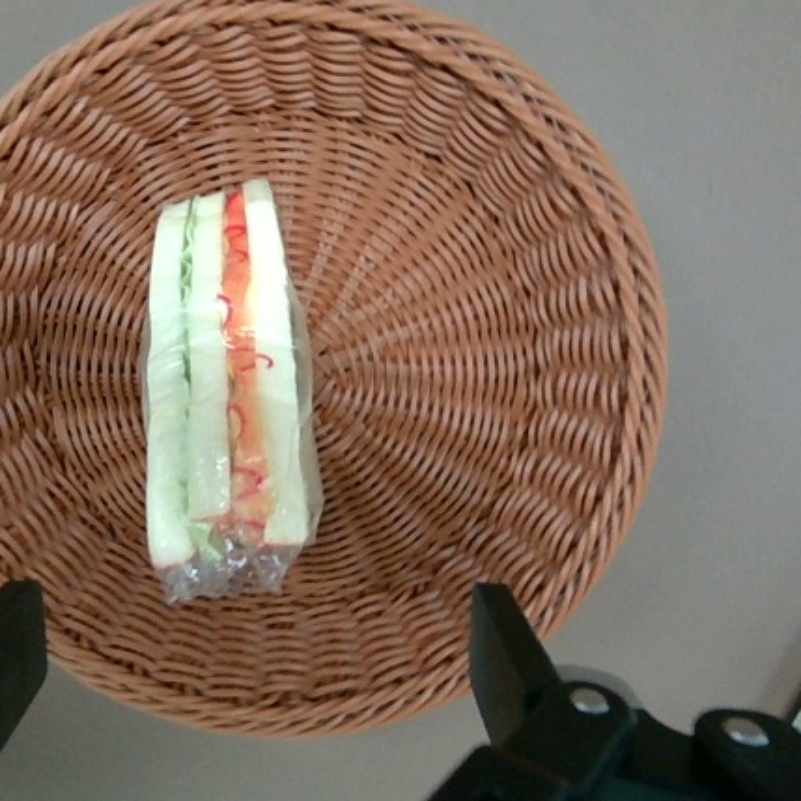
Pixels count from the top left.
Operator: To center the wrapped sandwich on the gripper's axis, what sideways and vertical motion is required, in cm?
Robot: left: 1.5, up: 3.2
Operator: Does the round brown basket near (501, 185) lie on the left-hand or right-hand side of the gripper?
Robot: right
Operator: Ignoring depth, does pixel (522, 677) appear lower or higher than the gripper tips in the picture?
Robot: lower
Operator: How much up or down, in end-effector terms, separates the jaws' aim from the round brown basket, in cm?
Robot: up: 10.1
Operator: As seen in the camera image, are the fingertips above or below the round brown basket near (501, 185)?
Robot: below
